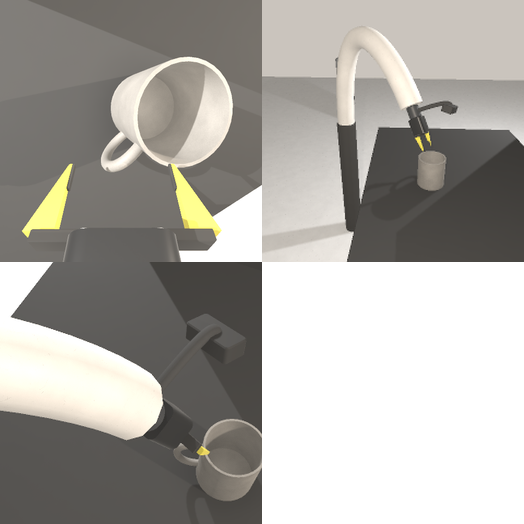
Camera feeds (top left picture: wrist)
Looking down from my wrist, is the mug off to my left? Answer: no
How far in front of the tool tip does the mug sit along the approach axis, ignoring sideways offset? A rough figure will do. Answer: 10cm forward.
